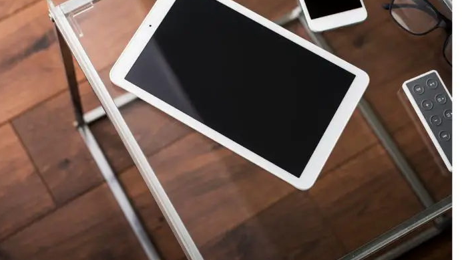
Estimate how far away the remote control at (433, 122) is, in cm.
88.2
